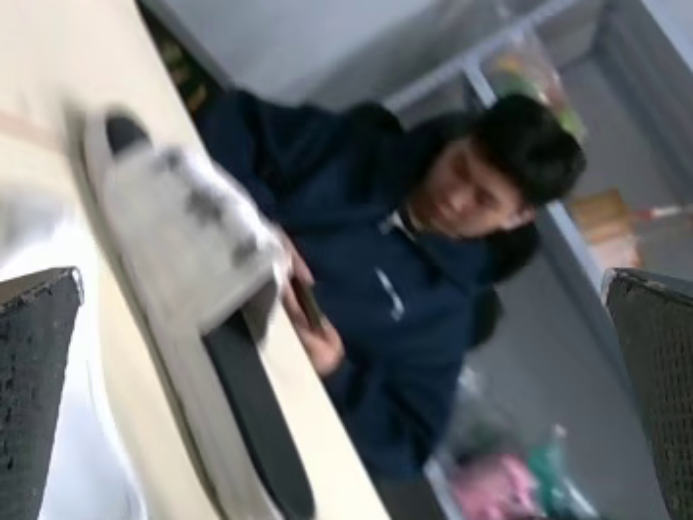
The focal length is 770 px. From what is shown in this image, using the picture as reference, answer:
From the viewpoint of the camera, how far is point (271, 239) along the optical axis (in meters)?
0.403

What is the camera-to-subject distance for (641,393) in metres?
0.099

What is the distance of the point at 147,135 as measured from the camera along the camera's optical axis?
0.441 metres

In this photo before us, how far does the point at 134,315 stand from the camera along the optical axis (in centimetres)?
37.7

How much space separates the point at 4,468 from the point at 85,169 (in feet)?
1.161

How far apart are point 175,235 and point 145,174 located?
38mm

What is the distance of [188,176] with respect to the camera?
0.403m

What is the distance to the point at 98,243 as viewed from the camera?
37.8 cm

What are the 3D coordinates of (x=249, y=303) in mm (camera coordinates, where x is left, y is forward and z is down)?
(55, 437, 25)

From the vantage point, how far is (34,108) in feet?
1.219

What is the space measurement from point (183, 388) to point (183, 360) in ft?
0.044

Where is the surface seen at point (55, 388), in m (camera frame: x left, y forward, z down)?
(0.036, 0.092, 0.016)

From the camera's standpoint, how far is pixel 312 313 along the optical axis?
1.003 m
